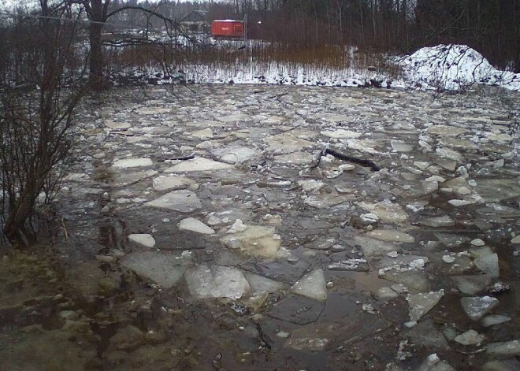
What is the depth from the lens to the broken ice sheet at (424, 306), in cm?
313.3
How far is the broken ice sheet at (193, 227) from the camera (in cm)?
422.7
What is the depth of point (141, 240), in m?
3.953
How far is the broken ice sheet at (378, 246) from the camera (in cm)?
390.2
